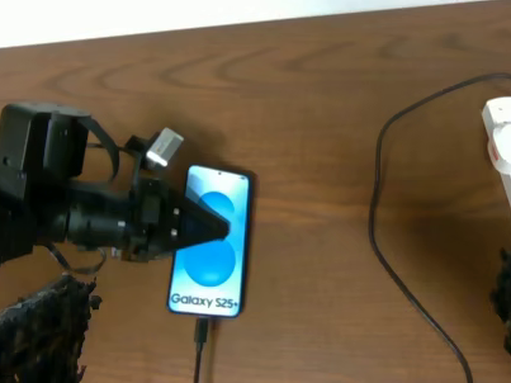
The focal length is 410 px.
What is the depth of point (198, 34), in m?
0.670
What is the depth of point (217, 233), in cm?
43.1
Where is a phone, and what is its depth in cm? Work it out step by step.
Pixel: (208, 273)
Opposite edges: (203, 314), (221, 170)
Span in the image = √((221 − 203)² + (314 − 170)²) = 145 px
Actual span ≈ 15.9 cm
Depth = focal length × actual span / span in the image = 410 × 15.9 / 145 = 45.0 cm
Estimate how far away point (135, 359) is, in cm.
41.8
